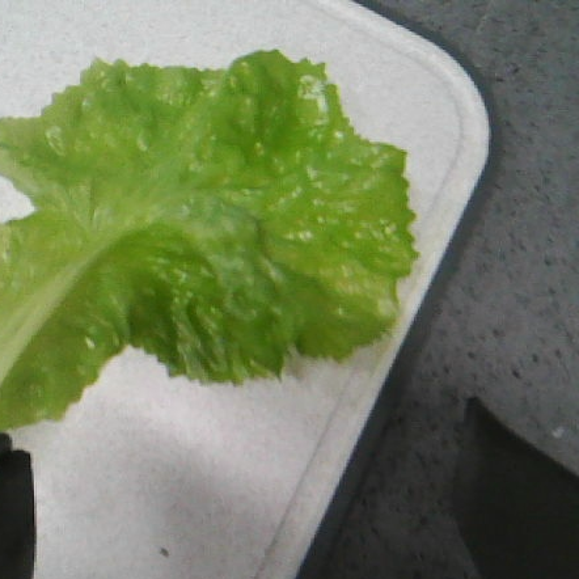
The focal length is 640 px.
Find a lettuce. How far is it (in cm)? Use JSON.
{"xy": [216, 228], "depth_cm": 18.0}
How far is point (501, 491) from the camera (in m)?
0.099
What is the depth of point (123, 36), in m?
0.227
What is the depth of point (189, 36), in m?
0.230
